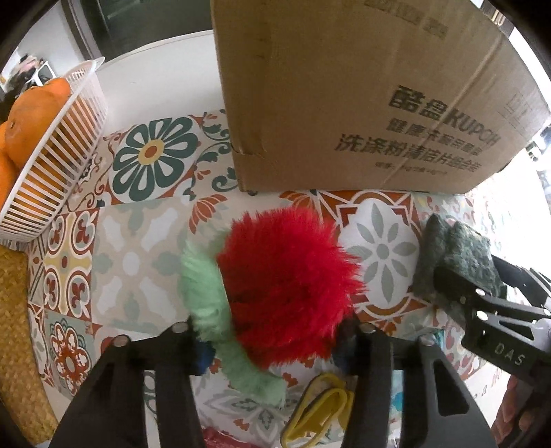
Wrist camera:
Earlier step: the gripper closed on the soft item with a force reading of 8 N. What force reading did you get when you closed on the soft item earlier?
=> The force reading was 8 N.
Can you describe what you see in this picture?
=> Your black gripper is over a table with a floral tile pattern, facing a fluffy red and pale green object, with a box with printed writing behind it, a white basket of orange fruit to the left and another black device at the right.
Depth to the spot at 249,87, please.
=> 2.5 inches.
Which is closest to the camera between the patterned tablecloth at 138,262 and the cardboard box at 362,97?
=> The cardboard box.
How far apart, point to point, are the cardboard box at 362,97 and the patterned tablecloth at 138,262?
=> 6.6 inches.
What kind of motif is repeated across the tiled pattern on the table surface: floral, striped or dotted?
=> Floral
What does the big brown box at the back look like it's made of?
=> It looks like it's made of cardboard.
